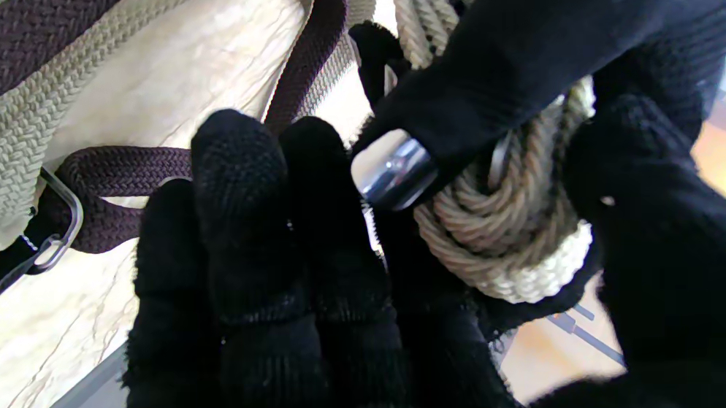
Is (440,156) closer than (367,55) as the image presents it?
Yes

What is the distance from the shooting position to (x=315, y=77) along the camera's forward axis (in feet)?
0.969

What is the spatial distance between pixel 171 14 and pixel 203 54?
0.036 metres

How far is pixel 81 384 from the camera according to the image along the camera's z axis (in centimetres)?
35.3

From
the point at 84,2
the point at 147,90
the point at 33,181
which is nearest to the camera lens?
the point at 84,2

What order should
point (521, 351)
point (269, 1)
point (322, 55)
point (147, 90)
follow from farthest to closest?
point (521, 351), point (322, 55), point (269, 1), point (147, 90)

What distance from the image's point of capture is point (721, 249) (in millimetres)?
58

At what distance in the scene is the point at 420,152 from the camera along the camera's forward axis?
75 mm

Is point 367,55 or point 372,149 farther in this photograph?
point 367,55

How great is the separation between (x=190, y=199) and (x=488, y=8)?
0.241 ft

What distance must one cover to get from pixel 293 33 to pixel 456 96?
0.835 ft

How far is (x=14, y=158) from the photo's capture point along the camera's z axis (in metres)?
0.174

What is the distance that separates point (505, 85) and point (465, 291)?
0.179 ft

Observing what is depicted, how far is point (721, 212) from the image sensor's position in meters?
0.061

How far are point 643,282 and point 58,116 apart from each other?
226 millimetres

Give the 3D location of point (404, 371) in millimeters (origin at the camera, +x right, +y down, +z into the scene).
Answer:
(9, 36, 86)

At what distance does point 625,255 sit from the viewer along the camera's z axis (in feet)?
0.222

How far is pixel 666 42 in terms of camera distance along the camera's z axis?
8.6 cm

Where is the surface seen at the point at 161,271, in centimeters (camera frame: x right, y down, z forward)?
(-4.3, 1.4, 8.4)

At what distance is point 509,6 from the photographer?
0.230 feet

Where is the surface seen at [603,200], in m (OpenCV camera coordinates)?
(0.044, -0.001, 0.073)

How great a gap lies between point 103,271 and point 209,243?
0.864ft

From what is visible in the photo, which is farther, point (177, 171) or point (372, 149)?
point (177, 171)
